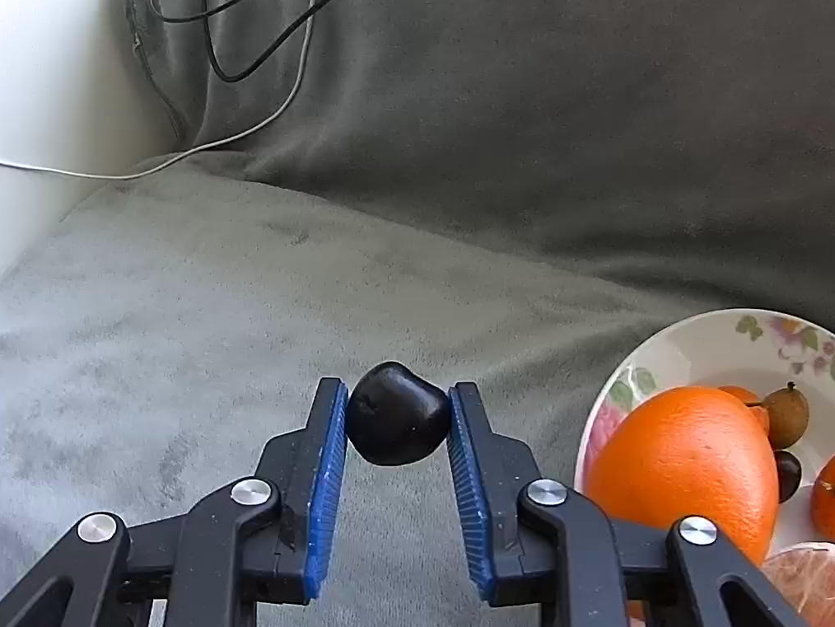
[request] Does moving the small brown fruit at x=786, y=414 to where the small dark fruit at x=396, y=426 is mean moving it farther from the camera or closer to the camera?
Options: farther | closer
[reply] closer
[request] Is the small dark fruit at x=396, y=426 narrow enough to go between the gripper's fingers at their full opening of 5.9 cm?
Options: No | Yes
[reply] Yes
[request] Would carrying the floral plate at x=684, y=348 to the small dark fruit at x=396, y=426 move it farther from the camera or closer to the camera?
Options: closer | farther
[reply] closer
